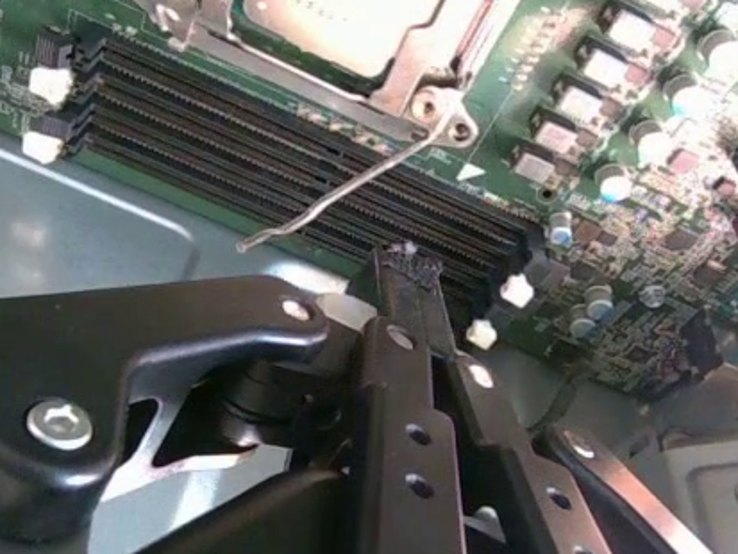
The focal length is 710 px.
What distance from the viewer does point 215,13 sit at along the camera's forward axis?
7.15 inches

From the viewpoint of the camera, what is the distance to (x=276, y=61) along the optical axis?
0.192 m

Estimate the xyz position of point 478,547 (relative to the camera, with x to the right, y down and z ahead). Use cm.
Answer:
(1.4, 3.4, 8.6)

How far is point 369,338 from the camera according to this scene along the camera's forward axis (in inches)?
4.63

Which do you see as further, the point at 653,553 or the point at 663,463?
the point at 663,463

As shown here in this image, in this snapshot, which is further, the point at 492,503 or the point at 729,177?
the point at 729,177

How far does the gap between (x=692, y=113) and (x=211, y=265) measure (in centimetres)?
14.2

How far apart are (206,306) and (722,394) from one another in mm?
181

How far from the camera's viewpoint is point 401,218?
0.717ft

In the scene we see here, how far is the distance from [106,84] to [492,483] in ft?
0.526

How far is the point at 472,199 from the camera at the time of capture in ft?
0.699

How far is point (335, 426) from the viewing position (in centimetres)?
10.8

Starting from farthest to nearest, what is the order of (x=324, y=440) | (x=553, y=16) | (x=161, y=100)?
1. (x=161, y=100)
2. (x=553, y=16)
3. (x=324, y=440)

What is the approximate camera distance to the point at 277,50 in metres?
0.190

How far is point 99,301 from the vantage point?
0.092 m

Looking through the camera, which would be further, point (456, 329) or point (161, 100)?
point (456, 329)

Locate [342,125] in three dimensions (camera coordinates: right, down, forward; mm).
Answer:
(-8, -42, 204)

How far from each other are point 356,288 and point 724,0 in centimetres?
11.2

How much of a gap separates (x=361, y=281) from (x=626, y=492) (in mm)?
69

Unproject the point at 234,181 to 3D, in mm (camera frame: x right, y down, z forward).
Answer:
(-41, -29, 217)

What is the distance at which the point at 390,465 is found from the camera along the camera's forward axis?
82 mm

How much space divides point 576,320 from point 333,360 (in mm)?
135

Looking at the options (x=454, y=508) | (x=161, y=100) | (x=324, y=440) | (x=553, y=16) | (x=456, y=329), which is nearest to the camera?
(x=454, y=508)
